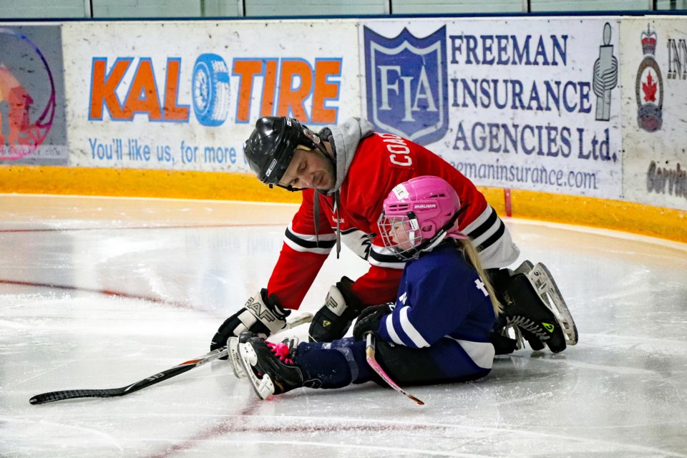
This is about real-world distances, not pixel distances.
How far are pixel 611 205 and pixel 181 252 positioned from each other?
2558 mm

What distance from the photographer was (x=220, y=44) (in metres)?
15.1

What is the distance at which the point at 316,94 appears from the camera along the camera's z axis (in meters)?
14.5

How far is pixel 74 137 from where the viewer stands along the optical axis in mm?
16047

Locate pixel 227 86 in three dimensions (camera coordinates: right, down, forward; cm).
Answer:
(-85, -105, 1513)

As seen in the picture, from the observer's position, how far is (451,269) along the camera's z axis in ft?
20.5

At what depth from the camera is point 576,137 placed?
12.3 meters

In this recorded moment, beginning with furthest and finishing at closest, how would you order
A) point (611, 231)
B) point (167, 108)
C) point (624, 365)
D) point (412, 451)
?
1. point (167, 108)
2. point (611, 231)
3. point (624, 365)
4. point (412, 451)

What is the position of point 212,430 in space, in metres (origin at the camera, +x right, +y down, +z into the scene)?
(-0.38, 0.59, 6.02)

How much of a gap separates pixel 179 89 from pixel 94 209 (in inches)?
51.2

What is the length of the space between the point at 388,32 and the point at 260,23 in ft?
4.18

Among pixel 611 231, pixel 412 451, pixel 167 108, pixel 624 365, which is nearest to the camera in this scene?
pixel 412 451

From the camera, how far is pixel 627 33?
11.6 metres

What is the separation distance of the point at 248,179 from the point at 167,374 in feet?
26.8

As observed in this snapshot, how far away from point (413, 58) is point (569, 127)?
67.3 inches

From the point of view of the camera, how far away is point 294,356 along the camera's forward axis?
21.5 ft

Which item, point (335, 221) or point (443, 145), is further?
point (443, 145)

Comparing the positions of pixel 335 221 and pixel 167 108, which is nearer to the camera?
pixel 335 221

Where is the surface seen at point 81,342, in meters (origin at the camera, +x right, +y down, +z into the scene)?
(-1.03, 0.45, 8.12)

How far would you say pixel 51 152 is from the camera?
1612 cm

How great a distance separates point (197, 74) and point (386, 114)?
1.85m

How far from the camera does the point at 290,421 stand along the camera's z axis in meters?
6.11

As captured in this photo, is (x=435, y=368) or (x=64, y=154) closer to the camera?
(x=435, y=368)
